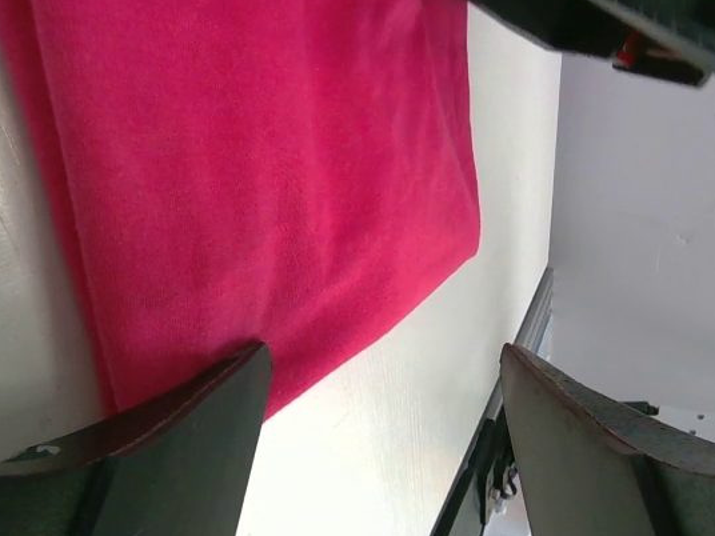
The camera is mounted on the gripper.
What depth does the camera see point column 478, row 76 at (cm)? Leave out the unit. 31.6
Not the pixel distance, the real one: how far is point column 523, row 15 from point column 68, row 184 (cm)? Leave out the unit. 18.9
Distance from point column 654, row 168 to point column 359, row 330 (cm)? Leave out the unit. 60.3
distance camera point column 523, row 15
Answer in cm. Leave out the unit. 21.4
Looking at this photo, what's the depth of point column 68, row 184 (cm)? Leave out the unit. 9.7
In this picture, how far from the camera is point column 106, row 315 (cm)? Leave out the unit. 10.5
Report the depth value at point column 359, row 330. Answer in cm. Leave out the unit. 19.0
